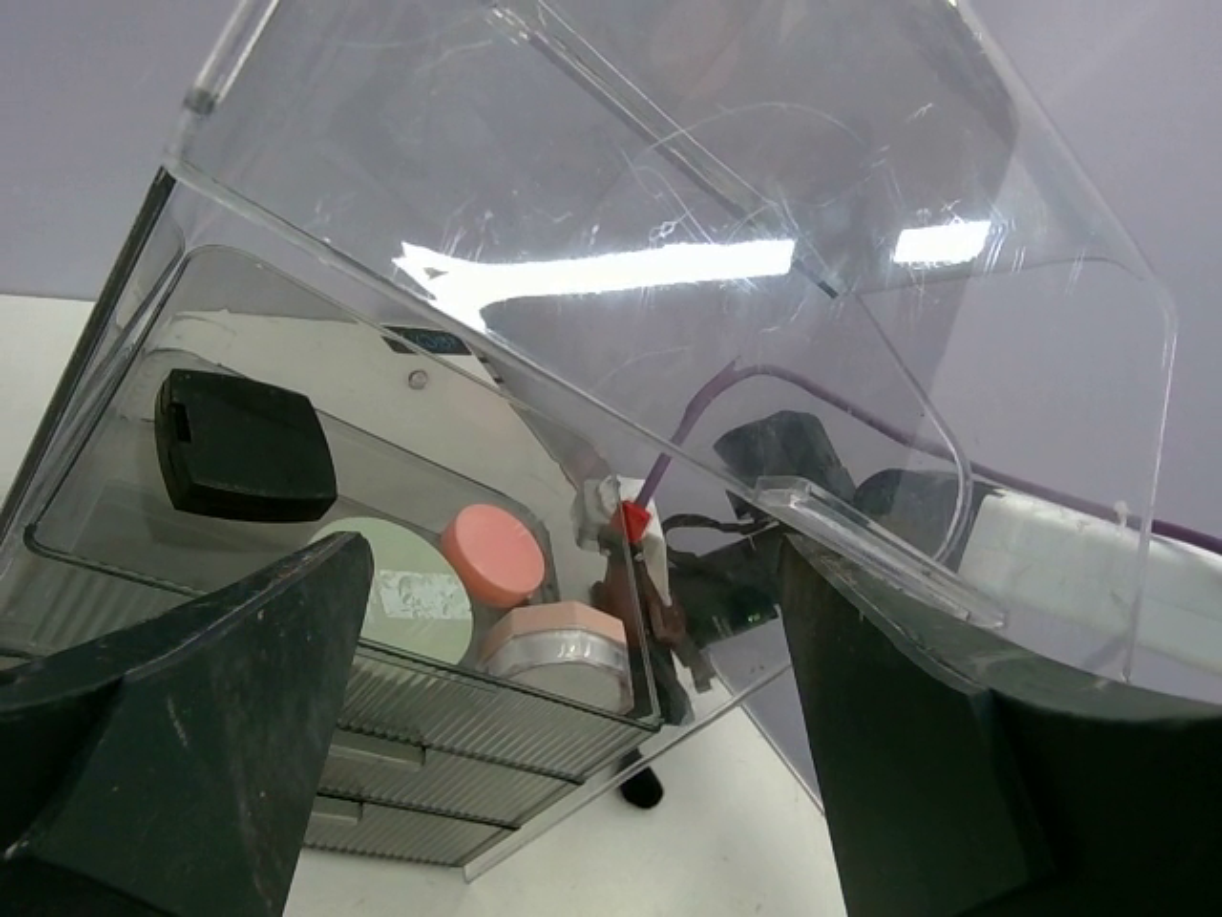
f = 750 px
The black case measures 7.0 cm across.
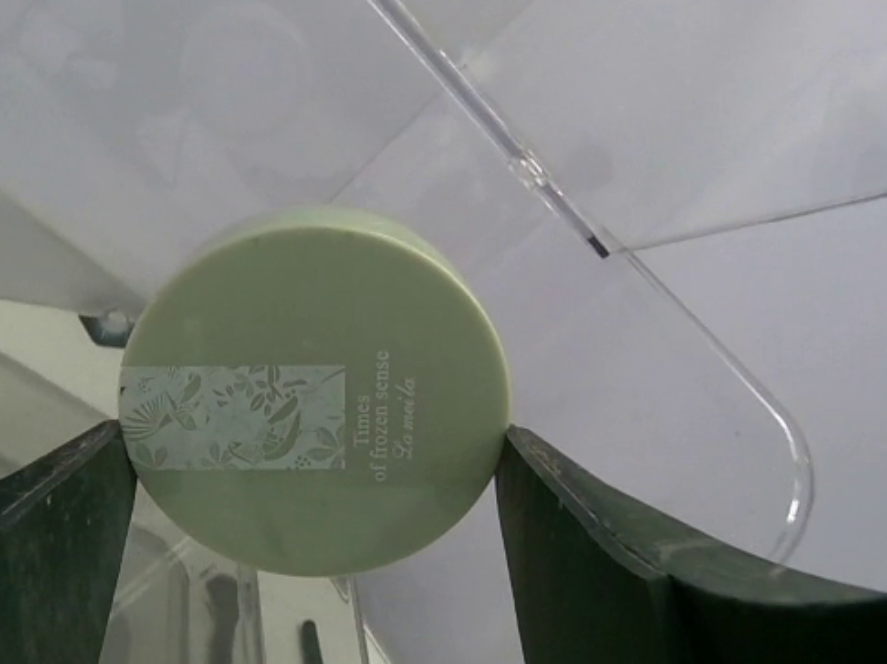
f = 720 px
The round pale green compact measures 7.2 cm across.
